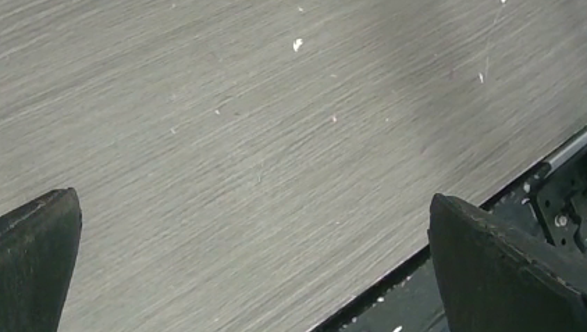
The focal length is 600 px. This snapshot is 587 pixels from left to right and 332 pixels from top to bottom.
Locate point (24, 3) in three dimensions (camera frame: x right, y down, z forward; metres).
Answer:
(-0.165, -0.100, 0.354)

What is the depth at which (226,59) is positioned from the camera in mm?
418

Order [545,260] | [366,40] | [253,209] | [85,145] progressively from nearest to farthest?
[545,260] → [85,145] → [253,209] → [366,40]

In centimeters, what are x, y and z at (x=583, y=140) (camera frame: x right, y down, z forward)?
(27.9, -2.5, 59.0)

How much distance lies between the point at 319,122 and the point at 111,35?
16.4cm

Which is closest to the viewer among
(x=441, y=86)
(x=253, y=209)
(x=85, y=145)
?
(x=85, y=145)

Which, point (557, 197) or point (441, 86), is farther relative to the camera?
point (557, 197)

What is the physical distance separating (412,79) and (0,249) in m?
0.430

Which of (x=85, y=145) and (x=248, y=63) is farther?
(x=248, y=63)

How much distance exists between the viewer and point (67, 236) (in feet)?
0.455

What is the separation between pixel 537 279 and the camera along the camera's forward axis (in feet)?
0.308

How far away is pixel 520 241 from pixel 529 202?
47.6 centimetres

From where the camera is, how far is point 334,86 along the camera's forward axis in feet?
1.511

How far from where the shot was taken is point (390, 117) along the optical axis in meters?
0.485

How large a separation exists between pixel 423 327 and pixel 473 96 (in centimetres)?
20.0

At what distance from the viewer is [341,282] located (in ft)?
1.507

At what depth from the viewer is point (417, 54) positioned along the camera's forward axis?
1.642 feet

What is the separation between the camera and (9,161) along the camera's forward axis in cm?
35.0

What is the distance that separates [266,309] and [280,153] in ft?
0.362

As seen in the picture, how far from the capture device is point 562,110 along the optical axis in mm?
584

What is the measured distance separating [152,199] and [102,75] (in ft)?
0.283

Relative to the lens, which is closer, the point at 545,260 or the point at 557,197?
the point at 545,260

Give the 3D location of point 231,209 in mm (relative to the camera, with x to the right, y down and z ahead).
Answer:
(-43, 29, 418)
